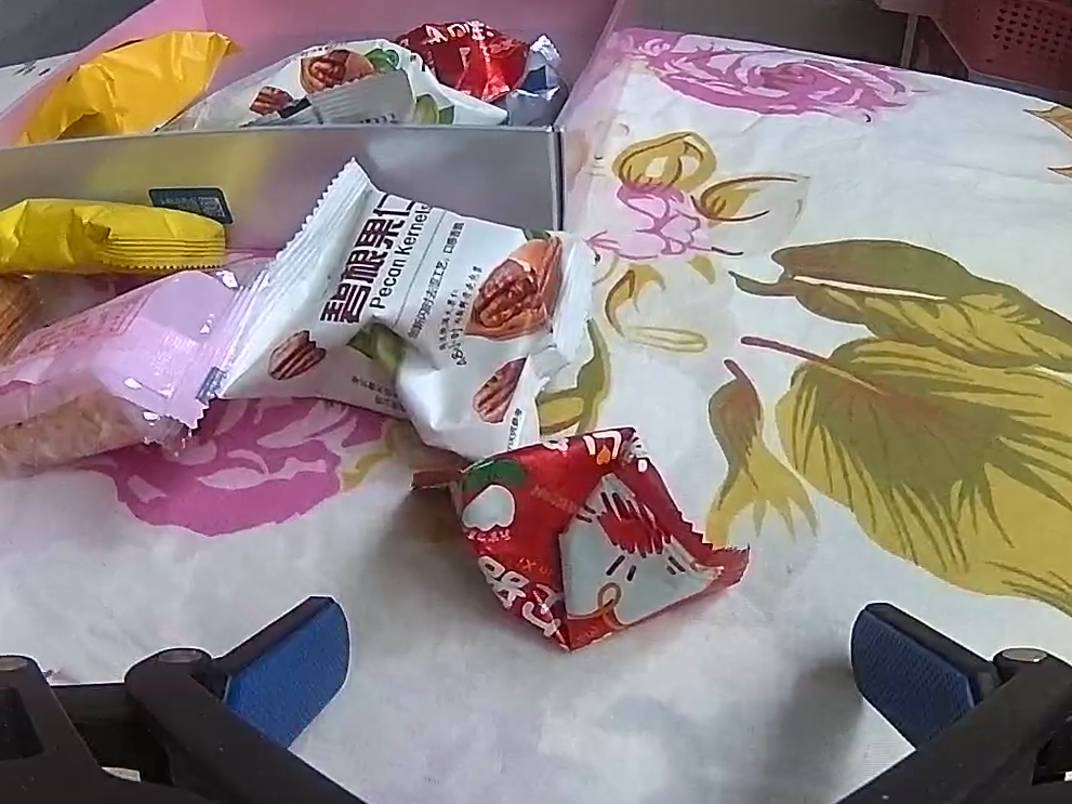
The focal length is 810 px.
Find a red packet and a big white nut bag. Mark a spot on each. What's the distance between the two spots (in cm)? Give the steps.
Red packet: pixel (577, 532), depth ~ 14.2 cm
Big white nut bag: pixel (468, 313), depth ~ 17.3 cm
Difference across the image ~ 5.0 cm
Depth difference = 17.3 - 14.2 = 3.1 cm
Straight-line distance = sqrt(difference across the image**2 + depth difference**2) = sqrt(5.0**2 + 3.1**2) = 5.9 cm
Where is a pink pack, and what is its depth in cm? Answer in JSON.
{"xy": [114, 377], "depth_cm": 15.2}
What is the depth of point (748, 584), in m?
0.165
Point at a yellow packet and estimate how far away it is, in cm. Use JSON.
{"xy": [131, 88], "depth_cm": 26.2}
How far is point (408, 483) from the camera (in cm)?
18.2
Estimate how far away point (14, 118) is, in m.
0.252
